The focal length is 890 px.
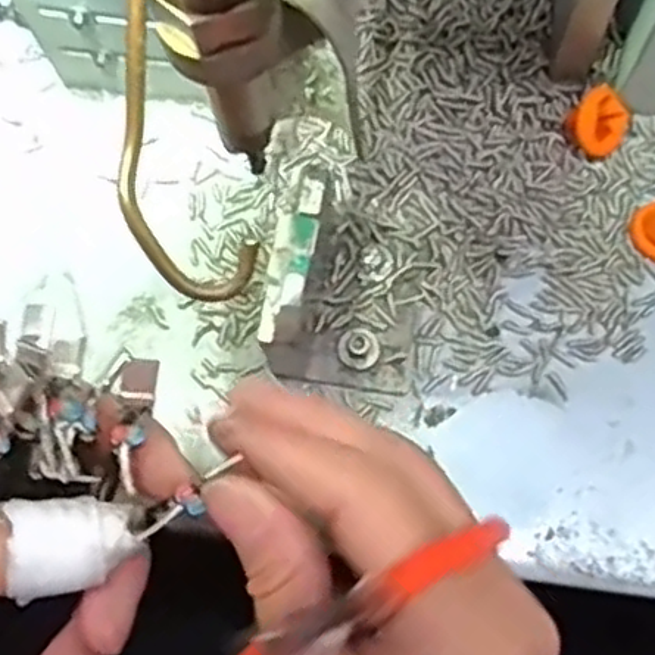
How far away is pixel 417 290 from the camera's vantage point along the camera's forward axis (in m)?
0.267

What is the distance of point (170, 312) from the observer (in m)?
0.271

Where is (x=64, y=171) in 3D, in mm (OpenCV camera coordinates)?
(-84, -50, 287)

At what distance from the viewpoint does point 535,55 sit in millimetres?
288

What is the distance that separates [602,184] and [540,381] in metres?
0.067

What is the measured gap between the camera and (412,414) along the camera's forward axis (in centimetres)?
25.8

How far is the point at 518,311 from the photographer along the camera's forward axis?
10.42 inches

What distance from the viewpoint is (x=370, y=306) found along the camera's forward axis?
0.265 meters

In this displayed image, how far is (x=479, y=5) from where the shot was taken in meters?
0.295

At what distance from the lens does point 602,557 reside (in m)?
0.243

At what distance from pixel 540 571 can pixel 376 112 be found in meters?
0.150

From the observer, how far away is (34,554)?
191mm

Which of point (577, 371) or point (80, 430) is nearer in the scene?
point (80, 430)

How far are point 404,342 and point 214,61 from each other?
0.138 m

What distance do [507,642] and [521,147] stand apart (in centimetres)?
16.5

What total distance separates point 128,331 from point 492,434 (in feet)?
0.371

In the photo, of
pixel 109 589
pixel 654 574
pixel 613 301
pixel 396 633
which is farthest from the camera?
pixel 613 301

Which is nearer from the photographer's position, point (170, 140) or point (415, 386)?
point (415, 386)

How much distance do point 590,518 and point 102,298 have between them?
159 mm

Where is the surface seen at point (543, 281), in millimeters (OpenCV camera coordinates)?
(66, -14, 267)

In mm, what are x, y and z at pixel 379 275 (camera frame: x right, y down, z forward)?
(16, -16, 267)

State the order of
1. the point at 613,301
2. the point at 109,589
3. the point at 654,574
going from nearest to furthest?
the point at 109,589 → the point at 654,574 → the point at 613,301

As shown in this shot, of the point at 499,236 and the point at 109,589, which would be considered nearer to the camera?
the point at 109,589
